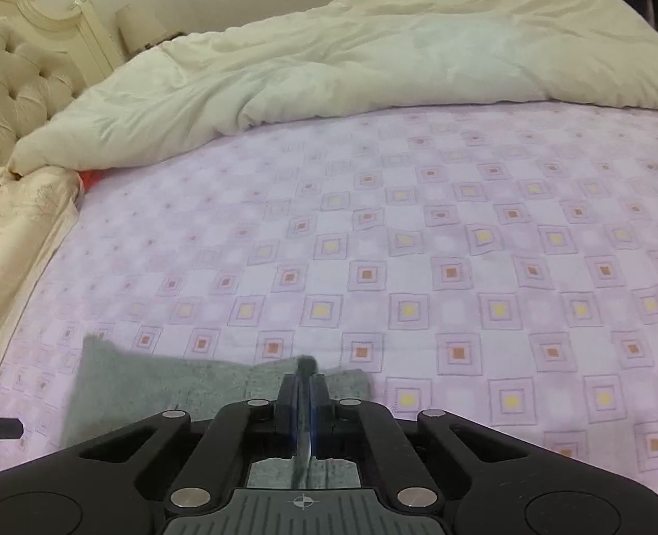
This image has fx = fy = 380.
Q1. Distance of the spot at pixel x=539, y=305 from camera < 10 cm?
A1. nope

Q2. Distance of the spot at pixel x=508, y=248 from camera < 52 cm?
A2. yep

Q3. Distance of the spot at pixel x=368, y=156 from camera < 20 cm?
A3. nope

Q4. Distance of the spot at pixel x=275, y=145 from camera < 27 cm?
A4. nope

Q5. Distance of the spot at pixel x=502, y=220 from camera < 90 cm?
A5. yep

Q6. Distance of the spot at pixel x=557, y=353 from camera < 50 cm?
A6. yep

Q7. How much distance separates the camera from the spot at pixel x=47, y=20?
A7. approx. 76.5 cm

